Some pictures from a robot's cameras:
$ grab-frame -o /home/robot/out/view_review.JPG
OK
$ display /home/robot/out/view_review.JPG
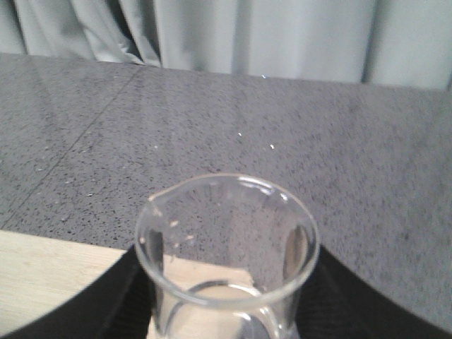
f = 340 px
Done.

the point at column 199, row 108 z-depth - 43.8 centimetres
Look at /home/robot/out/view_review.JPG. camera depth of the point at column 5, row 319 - 21.3 centimetres
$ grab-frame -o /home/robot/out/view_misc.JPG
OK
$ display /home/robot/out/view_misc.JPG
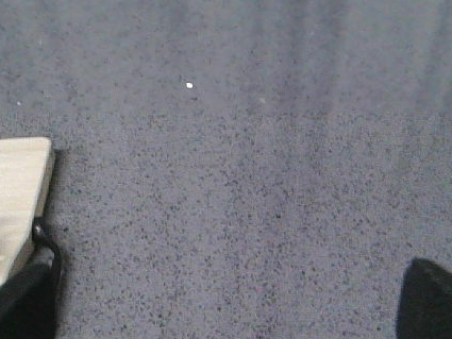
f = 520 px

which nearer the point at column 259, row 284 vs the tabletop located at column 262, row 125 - The point at column 259, row 284
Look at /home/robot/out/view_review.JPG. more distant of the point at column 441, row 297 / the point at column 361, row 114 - The point at column 361, row 114
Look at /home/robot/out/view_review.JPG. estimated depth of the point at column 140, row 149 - 37.3 centimetres
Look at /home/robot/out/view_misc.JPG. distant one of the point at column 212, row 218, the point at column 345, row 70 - The point at column 345, row 70
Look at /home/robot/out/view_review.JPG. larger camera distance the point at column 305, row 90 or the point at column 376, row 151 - The point at column 305, row 90
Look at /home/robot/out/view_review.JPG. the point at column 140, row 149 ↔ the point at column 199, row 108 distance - 10.2 centimetres
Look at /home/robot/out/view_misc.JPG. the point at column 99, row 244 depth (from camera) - 35.2 centimetres
